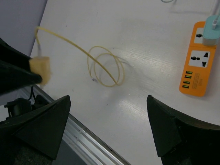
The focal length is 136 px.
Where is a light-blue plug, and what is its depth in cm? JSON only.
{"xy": [210, 32], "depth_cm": 24.0}
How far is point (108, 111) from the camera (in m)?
0.424
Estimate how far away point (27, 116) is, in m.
0.088
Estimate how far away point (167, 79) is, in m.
0.340
